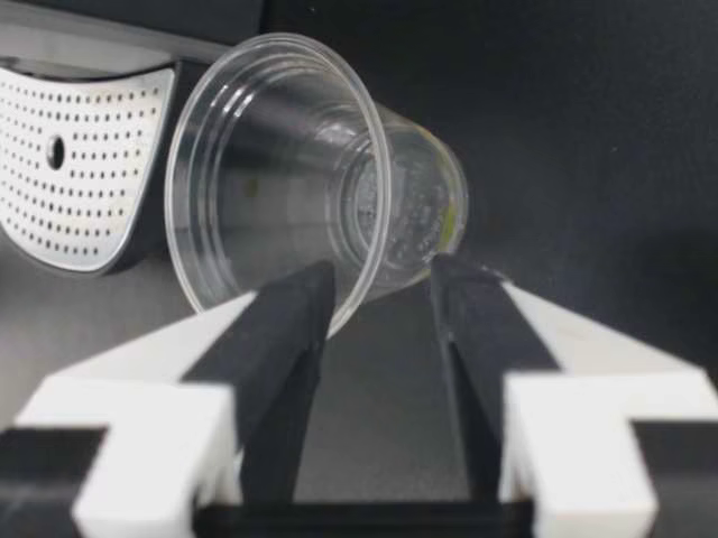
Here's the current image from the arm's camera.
lens-to-spot at pixel 398,461 distance - 263 mm
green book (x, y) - Not in frame
depth of the spot at pixel 365,429 - 274 mm
cup position in the image - 293,178
